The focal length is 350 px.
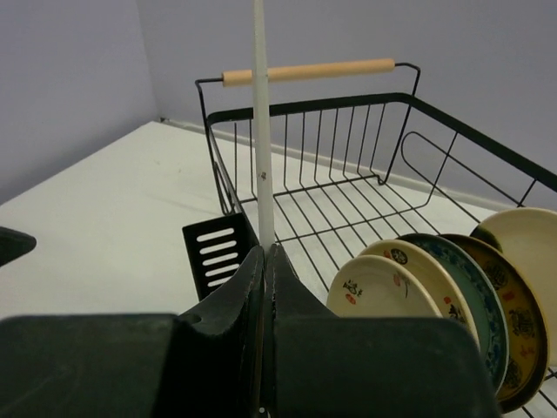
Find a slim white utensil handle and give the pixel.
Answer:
(259, 130)

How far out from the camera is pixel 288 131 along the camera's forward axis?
0.639 meters

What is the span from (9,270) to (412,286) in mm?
460

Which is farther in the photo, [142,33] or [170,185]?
[142,33]

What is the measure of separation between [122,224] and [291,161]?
301 millimetres

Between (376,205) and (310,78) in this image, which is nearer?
(310,78)

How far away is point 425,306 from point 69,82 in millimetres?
639

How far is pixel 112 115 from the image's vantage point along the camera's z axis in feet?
2.223

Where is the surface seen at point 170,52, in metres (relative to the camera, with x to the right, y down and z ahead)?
(-0.215, -0.310, 0.667)

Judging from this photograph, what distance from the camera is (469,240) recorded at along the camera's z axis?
11.39 inches

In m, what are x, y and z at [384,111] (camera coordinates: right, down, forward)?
(0.164, -0.157, 0.539)

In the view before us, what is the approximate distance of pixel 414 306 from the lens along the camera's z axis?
253 millimetres

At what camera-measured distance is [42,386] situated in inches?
1.18

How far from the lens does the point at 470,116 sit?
50.6 cm

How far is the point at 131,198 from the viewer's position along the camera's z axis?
1.756 feet

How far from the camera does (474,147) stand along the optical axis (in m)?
0.528

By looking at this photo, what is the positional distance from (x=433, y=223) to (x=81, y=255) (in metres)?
0.486

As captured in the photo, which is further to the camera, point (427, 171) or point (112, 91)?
point (112, 91)
